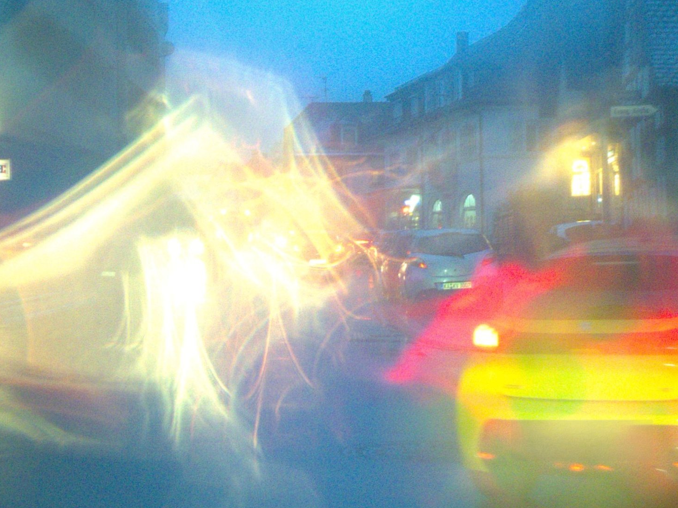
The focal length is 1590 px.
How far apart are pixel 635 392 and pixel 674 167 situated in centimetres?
2270

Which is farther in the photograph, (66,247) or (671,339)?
(66,247)

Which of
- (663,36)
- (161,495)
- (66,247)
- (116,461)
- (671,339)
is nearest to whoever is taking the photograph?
(671,339)

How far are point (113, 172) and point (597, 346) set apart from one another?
4812cm

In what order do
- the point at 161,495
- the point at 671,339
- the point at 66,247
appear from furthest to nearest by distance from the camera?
the point at 66,247 → the point at 161,495 → the point at 671,339

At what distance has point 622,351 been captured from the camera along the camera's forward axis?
7562mm

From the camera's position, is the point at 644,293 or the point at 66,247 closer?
the point at 644,293

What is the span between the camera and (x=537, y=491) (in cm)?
767

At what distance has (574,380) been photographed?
24.9ft

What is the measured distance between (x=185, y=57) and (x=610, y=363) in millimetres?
57621

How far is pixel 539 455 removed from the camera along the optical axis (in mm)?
7654

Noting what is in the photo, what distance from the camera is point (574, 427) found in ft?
24.9

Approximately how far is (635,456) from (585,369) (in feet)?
1.55

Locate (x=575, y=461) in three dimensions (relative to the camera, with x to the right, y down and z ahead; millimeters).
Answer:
(1123, 981, 7558)

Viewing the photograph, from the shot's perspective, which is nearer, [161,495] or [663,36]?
[161,495]

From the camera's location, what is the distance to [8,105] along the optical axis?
36.0m

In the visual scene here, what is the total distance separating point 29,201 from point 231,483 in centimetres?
3666

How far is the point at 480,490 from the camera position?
25.8 feet

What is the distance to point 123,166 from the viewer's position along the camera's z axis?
50280mm

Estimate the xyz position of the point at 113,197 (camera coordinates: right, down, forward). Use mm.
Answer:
(-7307, -1828, 51796)

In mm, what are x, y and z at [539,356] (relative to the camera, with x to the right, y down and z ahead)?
(971, 495, 7711)

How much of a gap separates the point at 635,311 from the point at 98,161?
1564 inches

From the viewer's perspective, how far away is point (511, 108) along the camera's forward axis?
75.7 metres
